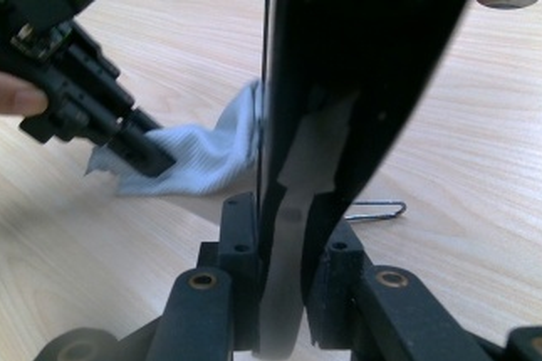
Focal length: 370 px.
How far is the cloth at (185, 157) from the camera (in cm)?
24.3
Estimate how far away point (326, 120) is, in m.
0.048
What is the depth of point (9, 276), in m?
0.234
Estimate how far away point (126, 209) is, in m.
0.253
